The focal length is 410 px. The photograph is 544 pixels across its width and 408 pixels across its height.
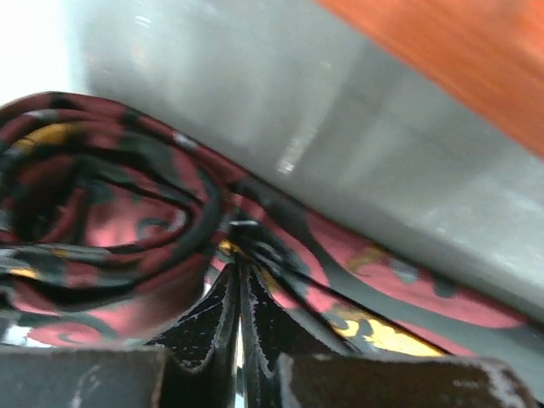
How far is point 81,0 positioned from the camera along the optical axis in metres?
0.11

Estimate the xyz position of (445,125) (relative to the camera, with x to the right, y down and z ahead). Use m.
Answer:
(0.038, -0.017, 0.090)

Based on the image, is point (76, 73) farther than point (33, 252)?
Yes

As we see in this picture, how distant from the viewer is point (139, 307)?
0.334 feet

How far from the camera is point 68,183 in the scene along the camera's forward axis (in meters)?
0.12

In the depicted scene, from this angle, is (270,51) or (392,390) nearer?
(392,390)

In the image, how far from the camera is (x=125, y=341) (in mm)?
107

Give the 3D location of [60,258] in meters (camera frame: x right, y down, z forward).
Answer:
(-0.048, 0.013, 0.089)

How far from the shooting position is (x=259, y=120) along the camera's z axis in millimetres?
111

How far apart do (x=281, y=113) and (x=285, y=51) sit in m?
0.02

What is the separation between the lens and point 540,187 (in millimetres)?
90

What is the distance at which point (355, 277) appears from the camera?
12.1cm

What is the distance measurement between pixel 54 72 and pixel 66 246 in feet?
0.24

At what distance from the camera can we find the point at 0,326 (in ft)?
0.29

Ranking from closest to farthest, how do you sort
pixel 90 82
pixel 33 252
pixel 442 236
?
pixel 33 252 < pixel 442 236 < pixel 90 82

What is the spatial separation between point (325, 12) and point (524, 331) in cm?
9.6

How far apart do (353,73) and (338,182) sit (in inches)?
1.23

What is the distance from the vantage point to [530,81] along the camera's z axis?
3.3 centimetres

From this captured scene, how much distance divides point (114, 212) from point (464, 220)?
99 millimetres

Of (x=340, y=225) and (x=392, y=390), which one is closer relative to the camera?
(x=392, y=390)

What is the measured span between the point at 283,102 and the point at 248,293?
5.1cm

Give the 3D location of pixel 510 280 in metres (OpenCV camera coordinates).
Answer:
(0.063, 0.020, 0.109)

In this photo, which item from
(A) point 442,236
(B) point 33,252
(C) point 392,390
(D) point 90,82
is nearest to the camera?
(C) point 392,390
